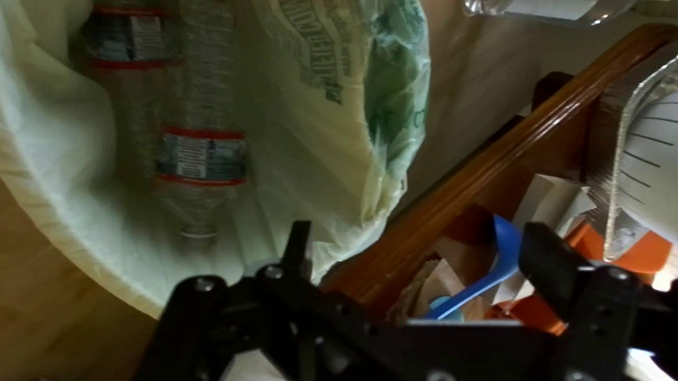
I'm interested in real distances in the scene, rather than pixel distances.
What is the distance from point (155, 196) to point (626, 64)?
0.543m

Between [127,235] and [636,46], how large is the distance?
58.4 centimetres

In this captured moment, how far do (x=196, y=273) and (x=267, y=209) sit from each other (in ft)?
0.228

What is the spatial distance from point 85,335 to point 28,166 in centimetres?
36.7

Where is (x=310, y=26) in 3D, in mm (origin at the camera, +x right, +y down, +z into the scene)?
(-18, -95, 222)

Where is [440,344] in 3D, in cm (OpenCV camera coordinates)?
(2.1, 3.3, 8.5)

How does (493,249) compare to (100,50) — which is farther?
(493,249)

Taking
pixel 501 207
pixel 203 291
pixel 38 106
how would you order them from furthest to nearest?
1. pixel 501 207
2. pixel 38 106
3. pixel 203 291

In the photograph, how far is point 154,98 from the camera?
0.310 metres

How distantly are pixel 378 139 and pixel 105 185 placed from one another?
18.1 cm

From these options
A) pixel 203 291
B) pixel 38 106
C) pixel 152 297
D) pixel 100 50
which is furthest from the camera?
pixel 100 50

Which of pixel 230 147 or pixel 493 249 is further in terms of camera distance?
pixel 493 249

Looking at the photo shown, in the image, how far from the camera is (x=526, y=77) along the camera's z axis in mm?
651

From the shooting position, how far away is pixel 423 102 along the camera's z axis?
0.807 feet

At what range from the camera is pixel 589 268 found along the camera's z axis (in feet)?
0.408

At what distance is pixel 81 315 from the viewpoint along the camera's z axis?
0.444 metres

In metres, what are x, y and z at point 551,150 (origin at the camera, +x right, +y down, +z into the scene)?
(0.272, -0.055, 0.505)

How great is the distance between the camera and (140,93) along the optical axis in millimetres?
305

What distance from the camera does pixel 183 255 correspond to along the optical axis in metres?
0.285

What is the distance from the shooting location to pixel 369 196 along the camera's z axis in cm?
26.0

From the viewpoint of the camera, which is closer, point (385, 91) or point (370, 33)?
point (370, 33)

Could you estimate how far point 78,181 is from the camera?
219 mm

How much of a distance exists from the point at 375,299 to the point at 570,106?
0.340 metres
